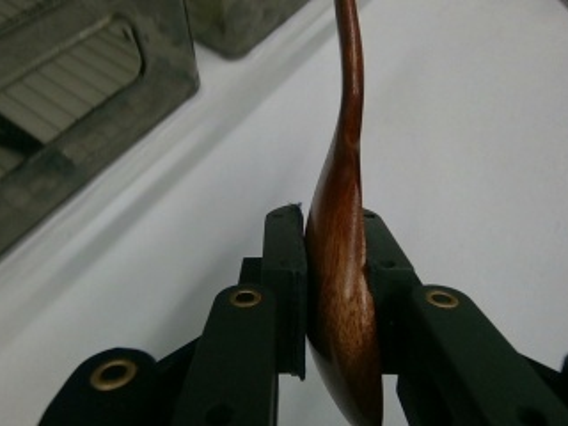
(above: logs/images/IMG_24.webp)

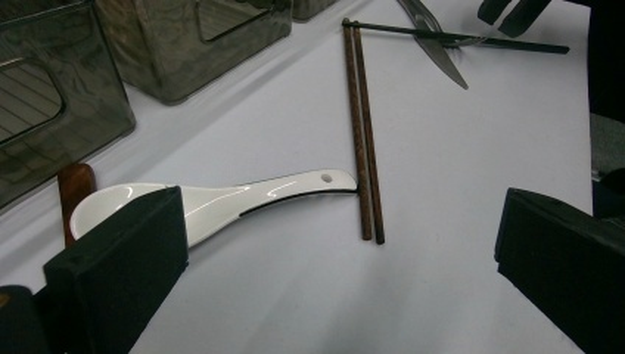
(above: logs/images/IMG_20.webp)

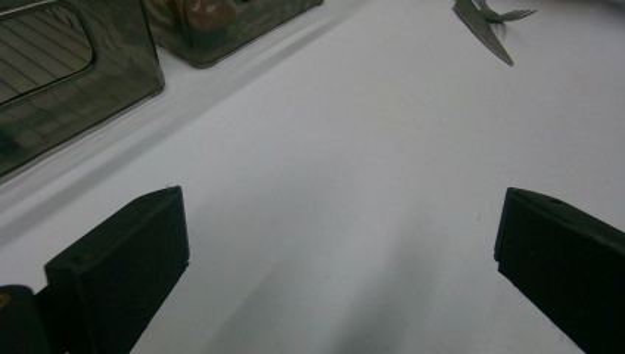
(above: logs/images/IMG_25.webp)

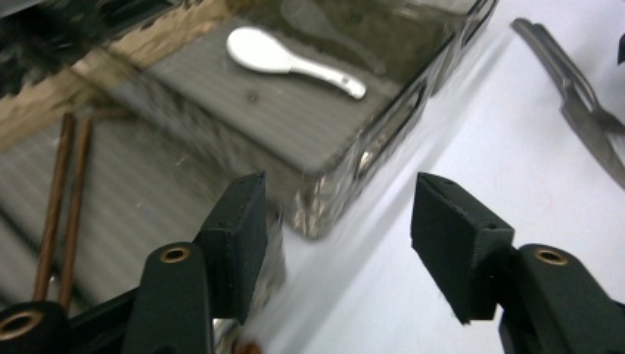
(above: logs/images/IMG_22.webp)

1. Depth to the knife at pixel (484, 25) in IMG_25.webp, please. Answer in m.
0.285 m.
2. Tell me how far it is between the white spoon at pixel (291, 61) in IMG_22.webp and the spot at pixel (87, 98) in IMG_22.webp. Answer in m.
0.179 m.
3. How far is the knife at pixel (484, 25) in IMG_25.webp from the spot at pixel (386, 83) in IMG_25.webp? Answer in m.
0.140 m.
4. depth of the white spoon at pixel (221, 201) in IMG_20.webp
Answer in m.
0.159 m.
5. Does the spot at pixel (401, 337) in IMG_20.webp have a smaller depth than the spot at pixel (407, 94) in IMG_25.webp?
Yes.
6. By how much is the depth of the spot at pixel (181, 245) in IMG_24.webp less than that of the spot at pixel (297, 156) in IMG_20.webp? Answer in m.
0.030 m.
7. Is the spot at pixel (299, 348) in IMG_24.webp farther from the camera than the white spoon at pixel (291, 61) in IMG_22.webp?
No.
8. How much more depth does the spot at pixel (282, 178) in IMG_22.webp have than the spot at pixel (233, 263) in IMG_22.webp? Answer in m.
0.092 m.
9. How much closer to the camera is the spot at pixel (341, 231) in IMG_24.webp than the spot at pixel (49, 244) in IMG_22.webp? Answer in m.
0.120 m.
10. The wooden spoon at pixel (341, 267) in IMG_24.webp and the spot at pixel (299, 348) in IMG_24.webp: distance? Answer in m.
0.018 m.
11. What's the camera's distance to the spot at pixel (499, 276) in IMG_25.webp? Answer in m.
0.140 m.
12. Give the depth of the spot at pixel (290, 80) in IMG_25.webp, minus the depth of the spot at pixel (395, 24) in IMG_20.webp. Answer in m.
-0.126 m.
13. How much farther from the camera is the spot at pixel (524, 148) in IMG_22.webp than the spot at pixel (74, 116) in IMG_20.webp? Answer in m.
0.090 m.
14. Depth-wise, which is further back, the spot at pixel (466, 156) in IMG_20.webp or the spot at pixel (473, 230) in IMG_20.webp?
The spot at pixel (466, 156) in IMG_20.webp.
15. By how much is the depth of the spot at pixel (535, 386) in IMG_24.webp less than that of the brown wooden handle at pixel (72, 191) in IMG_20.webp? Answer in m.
0.109 m.
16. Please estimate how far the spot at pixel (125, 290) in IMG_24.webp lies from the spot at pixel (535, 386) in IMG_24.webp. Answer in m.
0.147 m.
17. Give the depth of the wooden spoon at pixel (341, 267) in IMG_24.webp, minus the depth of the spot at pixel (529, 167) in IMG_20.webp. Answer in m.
-0.134 m.
